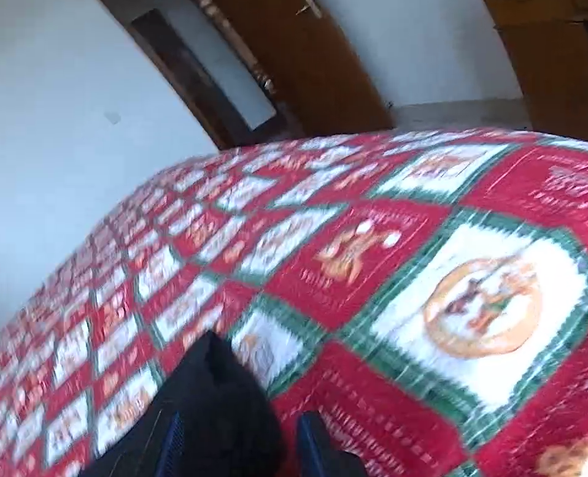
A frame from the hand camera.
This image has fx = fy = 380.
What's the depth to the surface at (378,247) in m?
Estimated at 0.20 m.
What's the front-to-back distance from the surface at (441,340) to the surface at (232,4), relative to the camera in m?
Around 2.34 m deeper.
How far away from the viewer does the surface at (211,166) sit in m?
Maybe 0.99 m.
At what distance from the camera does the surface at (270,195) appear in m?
0.49 m from the camera.
